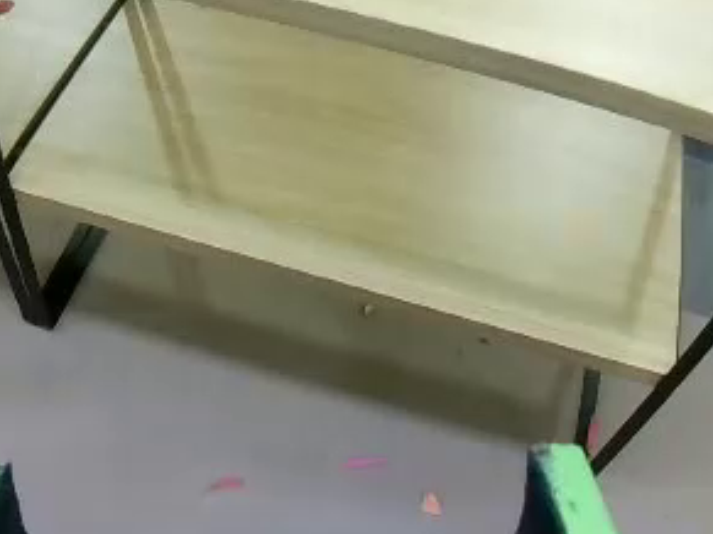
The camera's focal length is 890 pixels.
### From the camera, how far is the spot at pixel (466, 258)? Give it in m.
~0.496 metres

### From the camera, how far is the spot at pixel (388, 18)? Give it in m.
~0.333 metres

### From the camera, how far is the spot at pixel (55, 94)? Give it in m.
~0.533 metres

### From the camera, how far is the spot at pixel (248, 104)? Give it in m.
~0.545 metres

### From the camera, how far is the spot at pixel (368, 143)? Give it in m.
~0.536 metres

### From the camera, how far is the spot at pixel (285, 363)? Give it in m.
~0.628 metres

